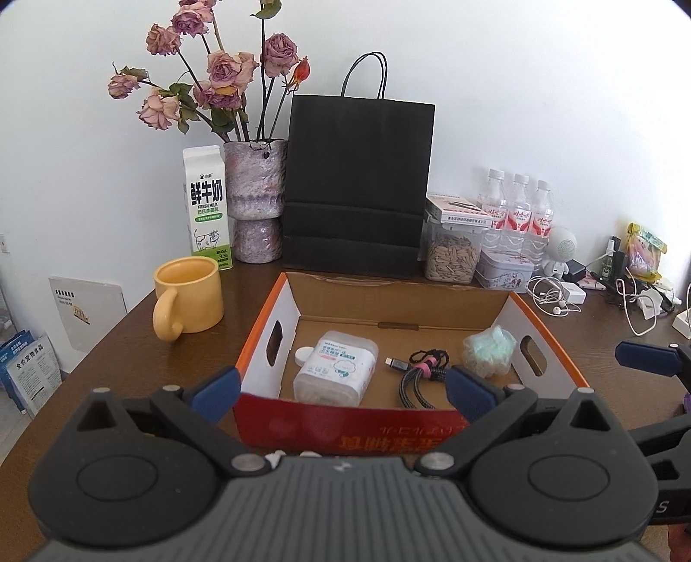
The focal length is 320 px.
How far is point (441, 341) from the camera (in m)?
0.428
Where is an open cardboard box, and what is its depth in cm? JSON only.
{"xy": [268, 337], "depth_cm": 32.3}
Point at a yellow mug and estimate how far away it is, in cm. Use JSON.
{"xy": [190, 296], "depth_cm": 38.0}
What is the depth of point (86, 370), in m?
0.305
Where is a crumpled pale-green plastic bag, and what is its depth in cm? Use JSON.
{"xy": [490, 348], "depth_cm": 33.0}
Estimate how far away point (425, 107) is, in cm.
46.8
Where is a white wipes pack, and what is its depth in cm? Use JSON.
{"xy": [335, 368], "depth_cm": 30.2}
